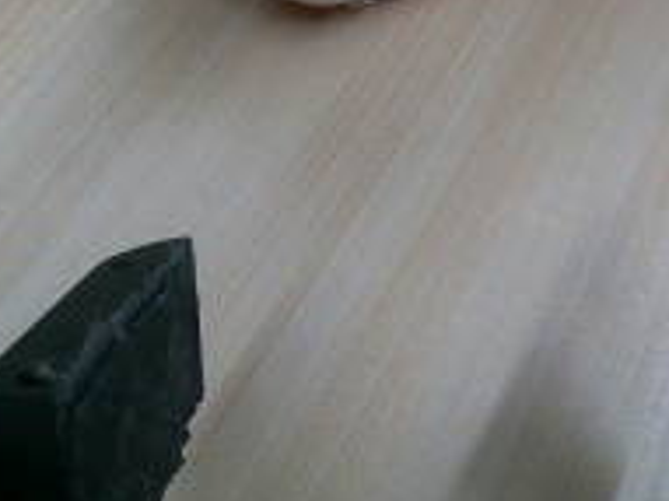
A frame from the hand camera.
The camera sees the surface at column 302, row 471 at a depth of 0.115 meters.
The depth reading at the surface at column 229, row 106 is 0.138 meters.
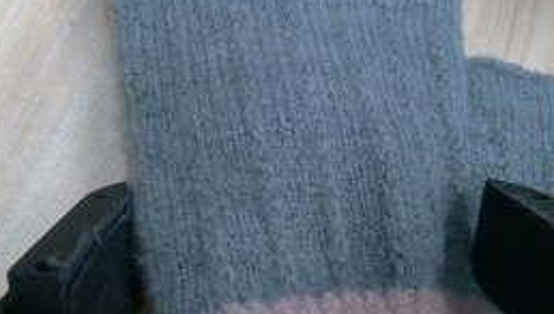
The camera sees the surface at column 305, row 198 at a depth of 0.087 meters.
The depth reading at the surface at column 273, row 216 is 0.085 meters.
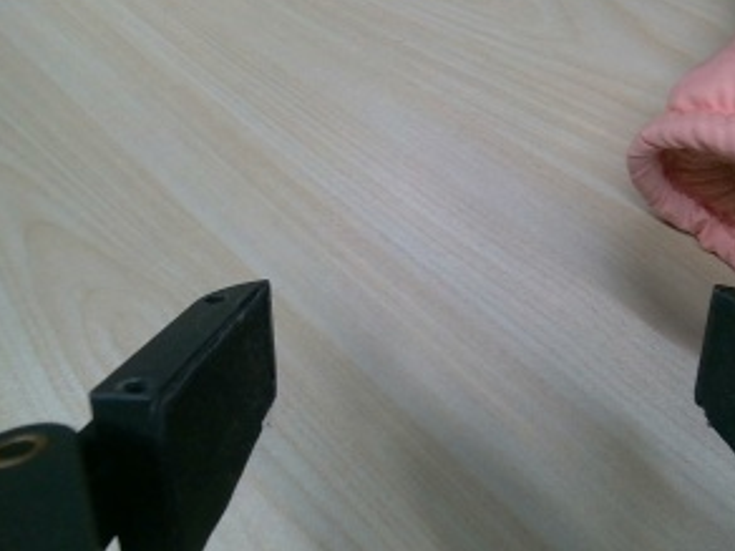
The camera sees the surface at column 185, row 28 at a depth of 0.217 meters.
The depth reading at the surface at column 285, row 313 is 0.151 meters.
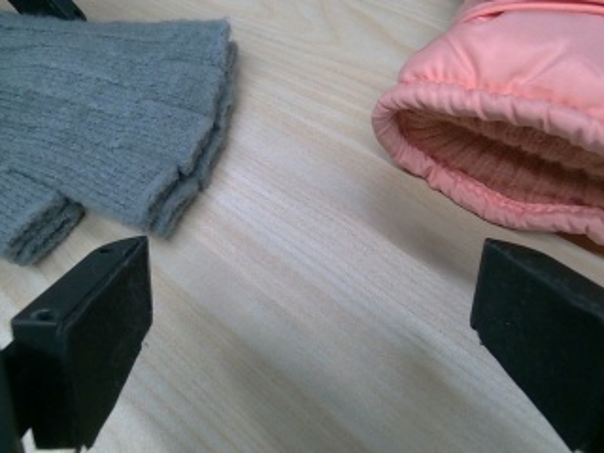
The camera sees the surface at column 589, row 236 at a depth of 0.126 meters.
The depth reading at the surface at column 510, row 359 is 0.084 meters.
